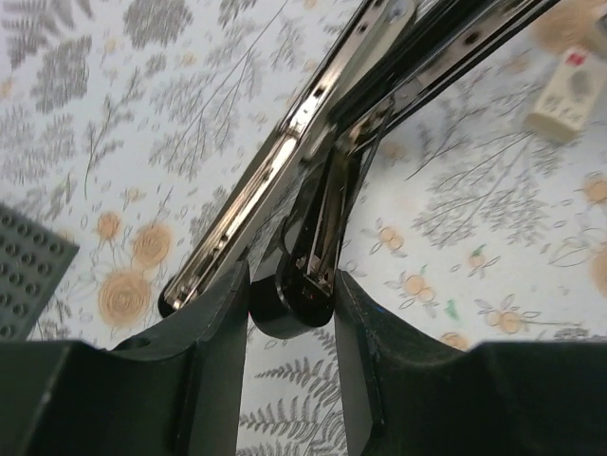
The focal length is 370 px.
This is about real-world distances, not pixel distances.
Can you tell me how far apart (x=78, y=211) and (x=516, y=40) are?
1.133 feet

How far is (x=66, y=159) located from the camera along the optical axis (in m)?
0.290

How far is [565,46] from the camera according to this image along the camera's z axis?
0.259 metres

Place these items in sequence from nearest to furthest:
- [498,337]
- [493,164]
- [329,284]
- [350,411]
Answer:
1. [350,411]
2. [329,284]
3. [498,337]
4. [493,164]

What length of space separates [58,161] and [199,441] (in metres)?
0.291

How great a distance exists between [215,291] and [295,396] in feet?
0.489

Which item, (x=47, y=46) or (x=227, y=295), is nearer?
(x=227, y=295)

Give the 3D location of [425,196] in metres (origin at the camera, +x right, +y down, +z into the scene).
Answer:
(0.087, -0.024, 0.249)

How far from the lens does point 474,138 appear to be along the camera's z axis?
253mm

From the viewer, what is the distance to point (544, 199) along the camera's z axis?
0.783 feet

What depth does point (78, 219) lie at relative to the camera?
278 millimetres

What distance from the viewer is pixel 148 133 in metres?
0.286

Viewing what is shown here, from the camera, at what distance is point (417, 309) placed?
0.767 ft

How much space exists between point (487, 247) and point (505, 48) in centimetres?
14.6

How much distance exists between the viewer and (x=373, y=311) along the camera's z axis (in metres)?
0.098

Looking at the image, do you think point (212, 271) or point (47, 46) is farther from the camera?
point (47, 46)

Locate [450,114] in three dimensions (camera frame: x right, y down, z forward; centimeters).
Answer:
(10.8, -8.2, 25.9)
